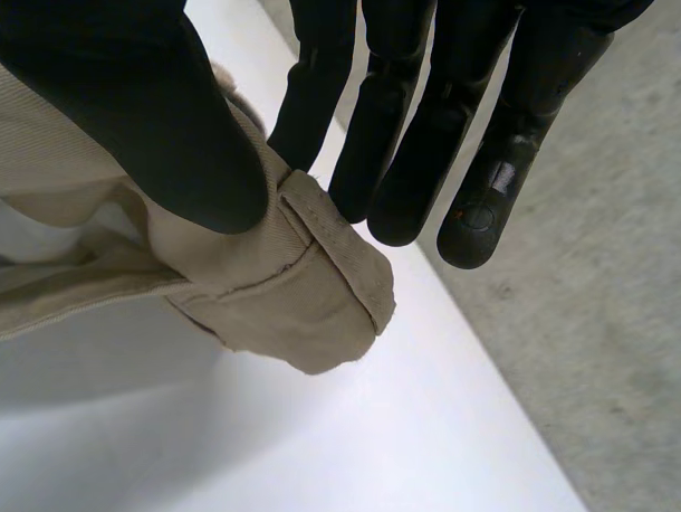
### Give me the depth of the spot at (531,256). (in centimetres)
62.0 centimetres

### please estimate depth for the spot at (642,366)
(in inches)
21.8 inches

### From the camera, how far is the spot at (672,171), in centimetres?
52.7 centimetres

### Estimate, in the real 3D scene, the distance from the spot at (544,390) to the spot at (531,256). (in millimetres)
189 millimetres

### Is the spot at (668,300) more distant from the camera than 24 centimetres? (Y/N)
Y

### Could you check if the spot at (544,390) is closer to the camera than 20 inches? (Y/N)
N

